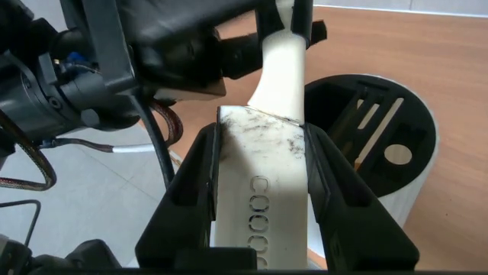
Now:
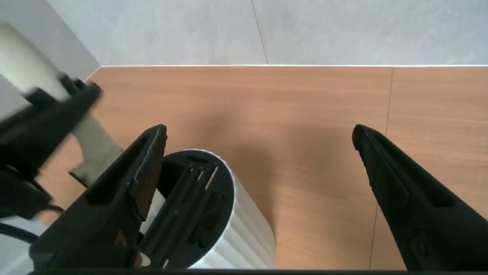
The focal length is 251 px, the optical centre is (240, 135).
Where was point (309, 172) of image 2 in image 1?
[458, 141]
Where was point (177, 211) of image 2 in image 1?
[351, 136]
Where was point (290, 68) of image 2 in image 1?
[439, 17]
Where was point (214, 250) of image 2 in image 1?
[411, 185]
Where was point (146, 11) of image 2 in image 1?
out of view
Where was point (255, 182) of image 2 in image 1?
hidden
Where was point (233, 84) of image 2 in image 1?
[359, 29]
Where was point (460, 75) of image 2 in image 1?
out of view
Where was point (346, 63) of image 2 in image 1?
out of view
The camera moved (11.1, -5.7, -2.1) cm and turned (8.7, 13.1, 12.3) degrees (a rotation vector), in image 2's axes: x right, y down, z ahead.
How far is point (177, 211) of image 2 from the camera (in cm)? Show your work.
Same point in image 1: (351, 136)
Lens distortion: small
With the camera's turn undone = (351, 136) rotated by (-8.7, -13.1, -12.3) degrees = (290, 156)
Disparity in x = 290 − 177 = 113 px
Pixels from centre = 290 − 240 = 50 px
Depth = (focal length × move right − pixels from centre × move ahead) / disparity = (251 × 11.1 − 50 × (-2.1)) / 113 = (2786.1 − (-105)) / 113 = 2891.1 / 113 = 25.6 cm
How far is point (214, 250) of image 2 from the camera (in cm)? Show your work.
Same point in image 1: (411, 185)
Lens distortion: small
With the camera's turn undone = (411, 185) rotated by (-8.7, -13.1, -12.3) degrees = (351, 188)
Disparity in x = 351 − 214 = 137 px
Pixels from centre = 351 − 240 = 111 px
Depth = (focal length × move right − pixels from centre × move ahead) / disparity = (251 × 11.1 − 111 × (-2.1)) / 137 = (2786.1 − (-233.1)) / 137 = 3019.2 / 137 = 22.0 cm
